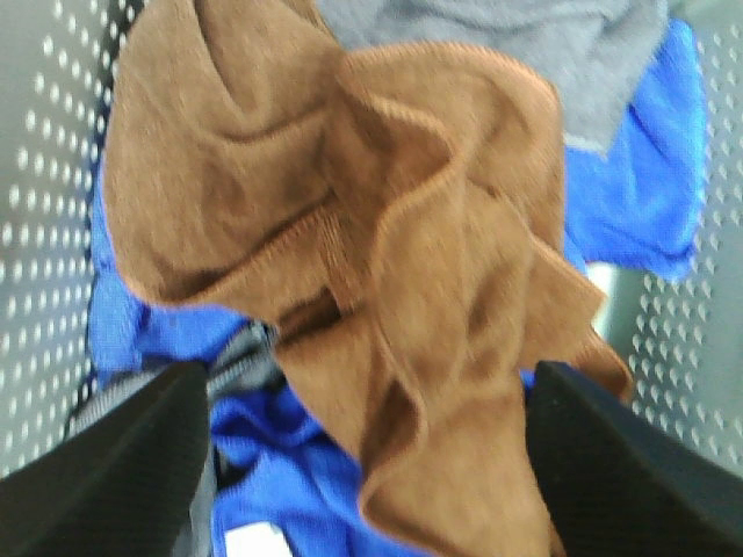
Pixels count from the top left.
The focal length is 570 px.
Input: If you compare how far the grey cloth at [546, 48] and the towel at [383, 257] are from the gripper's fingertips, which one is closer?
Output: the towel
Input: Toward which side of the photo does the blue cloth at [639, 187] have to be moved to sit in line with the gripper?
Output: left
Input: Compared with the blue cloth at [639, 187], is the towel at [383, 257] closer to the camera or farther from it?
Output: closer
Input: Relative to the grey cloth at [546, 48], is the blue cloth at [639, 187] up or down in the image?
Output: down
